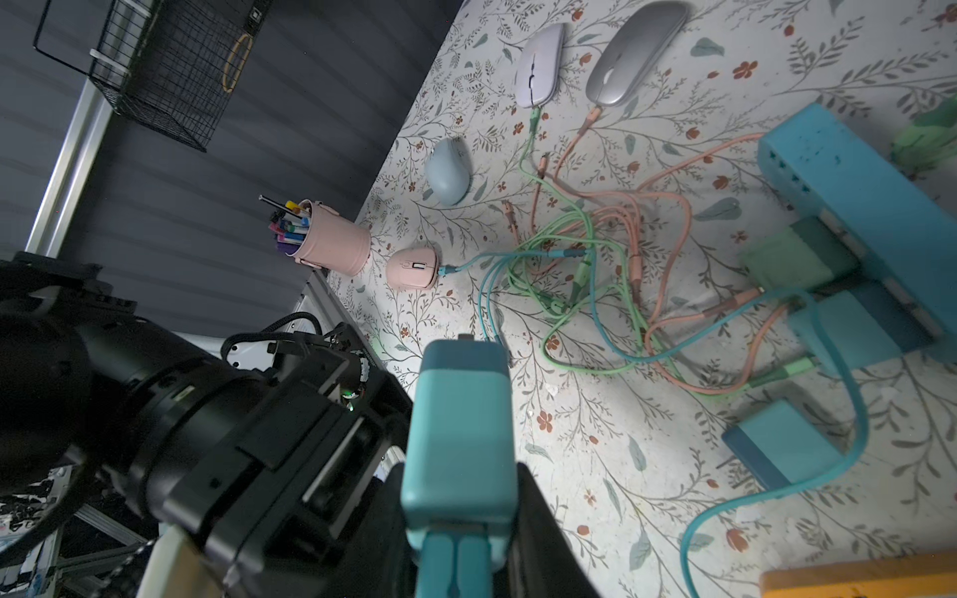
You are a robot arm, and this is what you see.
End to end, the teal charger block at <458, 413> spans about 5.2 cm.
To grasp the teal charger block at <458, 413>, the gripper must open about 2.7 cm.
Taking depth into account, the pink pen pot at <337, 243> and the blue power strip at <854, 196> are 58.3 cm apart.
